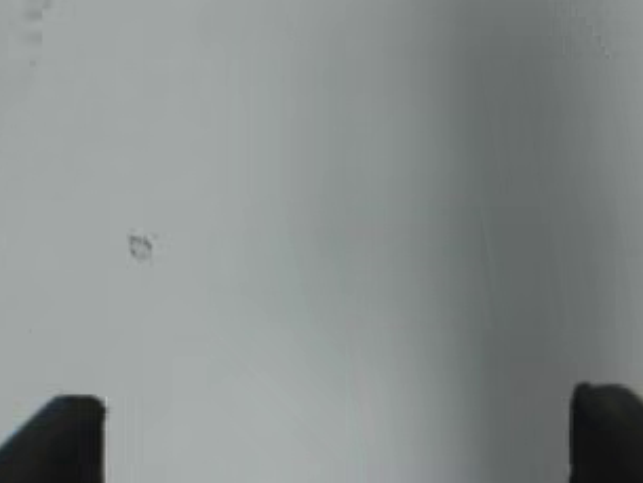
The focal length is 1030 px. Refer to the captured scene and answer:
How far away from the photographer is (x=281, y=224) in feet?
1.094

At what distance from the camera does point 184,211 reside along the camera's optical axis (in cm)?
33.6

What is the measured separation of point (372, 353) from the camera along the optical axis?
0.331 m

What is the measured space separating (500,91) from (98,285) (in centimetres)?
14.4

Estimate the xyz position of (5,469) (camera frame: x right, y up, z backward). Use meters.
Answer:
(-0.030, -0.021, -0.098)

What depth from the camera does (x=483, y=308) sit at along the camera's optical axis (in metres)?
0.328

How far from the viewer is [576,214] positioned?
0.325 metres

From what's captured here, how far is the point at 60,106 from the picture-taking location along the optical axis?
13.38 inches

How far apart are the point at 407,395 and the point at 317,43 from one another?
0.383 ft

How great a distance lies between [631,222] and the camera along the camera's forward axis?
1.063 feet

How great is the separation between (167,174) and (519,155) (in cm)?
11.3

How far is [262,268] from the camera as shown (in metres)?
0.334

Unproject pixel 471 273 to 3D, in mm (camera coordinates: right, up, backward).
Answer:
(48, -10, -328)

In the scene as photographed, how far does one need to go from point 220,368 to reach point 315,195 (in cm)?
6.4

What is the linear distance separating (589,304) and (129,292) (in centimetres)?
14.7

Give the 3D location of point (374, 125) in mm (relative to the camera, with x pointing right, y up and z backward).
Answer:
(17, 37, -331)

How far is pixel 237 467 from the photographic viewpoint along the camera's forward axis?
33.4 centimetres

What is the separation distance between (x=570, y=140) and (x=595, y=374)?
0.244 ft
